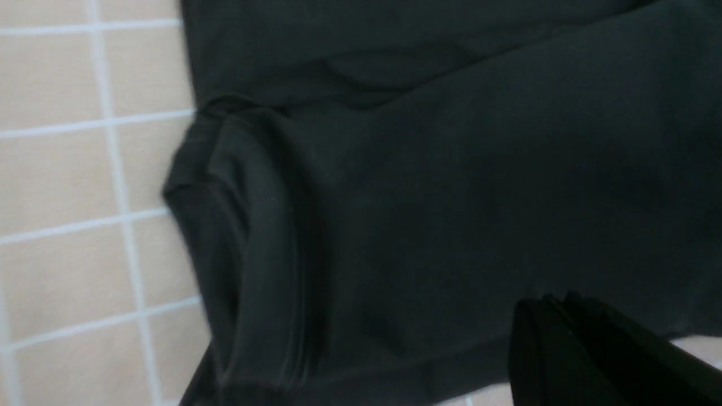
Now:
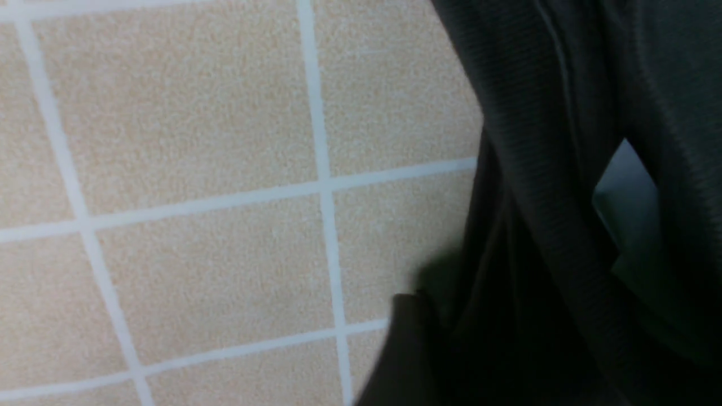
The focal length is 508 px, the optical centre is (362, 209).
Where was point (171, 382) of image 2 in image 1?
out of view
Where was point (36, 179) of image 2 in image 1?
out of view
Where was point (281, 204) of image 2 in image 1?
[123, 334]
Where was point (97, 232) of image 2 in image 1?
[18, 359]
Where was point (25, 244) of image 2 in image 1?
out of view
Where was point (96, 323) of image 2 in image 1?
out of view
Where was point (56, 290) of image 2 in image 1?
out of view
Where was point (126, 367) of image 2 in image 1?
out of view
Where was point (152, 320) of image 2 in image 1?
out of view
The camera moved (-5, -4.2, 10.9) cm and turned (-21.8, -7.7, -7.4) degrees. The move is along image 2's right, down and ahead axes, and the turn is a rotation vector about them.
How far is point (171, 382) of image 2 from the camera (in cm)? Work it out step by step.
Same point in image 1: out of view, so can't triangulate
Estimated depth: about 12.3 cm
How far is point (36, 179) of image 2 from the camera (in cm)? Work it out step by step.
Same point in image 1: out of view, so can't triangulate
Estimated depth: about 9.8 cm
